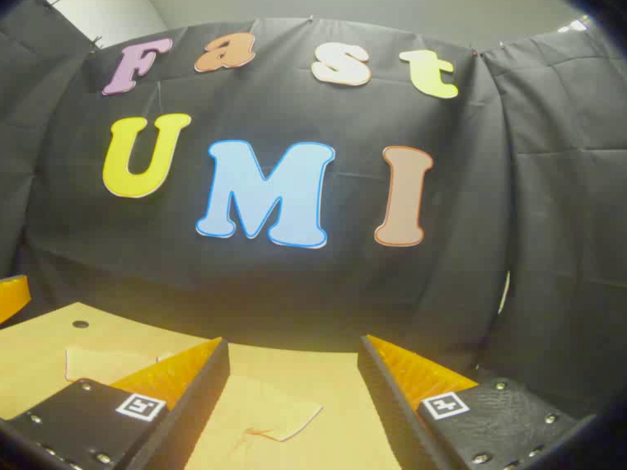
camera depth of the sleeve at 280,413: 41 cm.
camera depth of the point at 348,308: 73 cm.
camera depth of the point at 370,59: 70 cm.
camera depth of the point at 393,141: 69 cm.
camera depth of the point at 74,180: 59 cm.
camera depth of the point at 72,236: 60 cm.
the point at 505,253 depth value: 66 cm.
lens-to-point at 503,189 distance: 67 cm.
